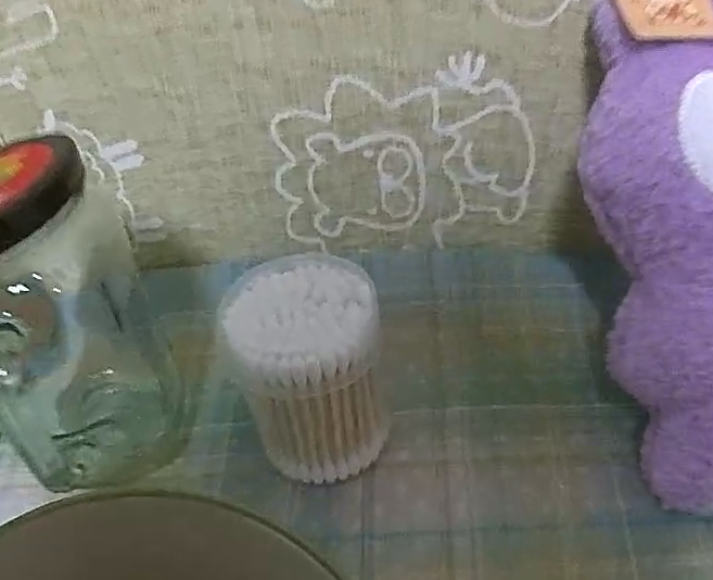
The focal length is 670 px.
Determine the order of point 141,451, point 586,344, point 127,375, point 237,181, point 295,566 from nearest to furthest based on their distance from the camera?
point 295,566 < point 127,375 < point 141,451 < point 586,344 < point 237,181

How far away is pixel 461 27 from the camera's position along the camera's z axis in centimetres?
28.1

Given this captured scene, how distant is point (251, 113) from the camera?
312 mm

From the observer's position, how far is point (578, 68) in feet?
0.947

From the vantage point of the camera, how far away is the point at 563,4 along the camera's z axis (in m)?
0.269

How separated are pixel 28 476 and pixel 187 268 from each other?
0.142 metres

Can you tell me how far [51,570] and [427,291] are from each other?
24.0cm

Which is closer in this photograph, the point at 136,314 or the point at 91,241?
the point at 91,241

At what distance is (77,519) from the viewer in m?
0.130

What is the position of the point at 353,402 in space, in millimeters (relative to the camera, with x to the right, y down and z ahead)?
(-1, 41, 240)

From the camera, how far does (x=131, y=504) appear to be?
130mm

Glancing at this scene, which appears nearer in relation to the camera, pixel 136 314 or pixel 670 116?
pixel 670 116

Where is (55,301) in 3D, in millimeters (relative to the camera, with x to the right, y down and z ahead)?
(-101, -1, 212)

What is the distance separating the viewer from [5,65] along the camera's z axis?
28.8 centimetres

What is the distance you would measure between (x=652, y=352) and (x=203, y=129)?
22.5 centimetres

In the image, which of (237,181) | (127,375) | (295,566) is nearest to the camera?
(295,566)

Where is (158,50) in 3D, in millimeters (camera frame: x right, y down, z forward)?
(-89, -117, 291)

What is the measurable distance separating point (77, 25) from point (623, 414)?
11.91 inches

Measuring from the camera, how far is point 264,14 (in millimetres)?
281

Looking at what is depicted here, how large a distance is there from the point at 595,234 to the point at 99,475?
27.2 cm

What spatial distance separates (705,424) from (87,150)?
1.006 feet

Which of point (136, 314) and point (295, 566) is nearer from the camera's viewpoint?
point (295, 566)

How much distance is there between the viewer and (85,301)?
0.219 meters
